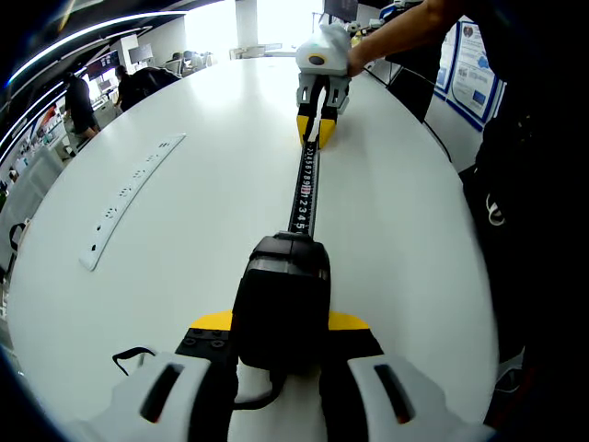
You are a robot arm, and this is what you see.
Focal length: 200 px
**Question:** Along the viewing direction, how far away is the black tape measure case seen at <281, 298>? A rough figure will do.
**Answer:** 0.08m

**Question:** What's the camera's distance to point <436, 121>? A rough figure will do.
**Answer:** 1.25m

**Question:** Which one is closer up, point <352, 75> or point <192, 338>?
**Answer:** point <192, 338>

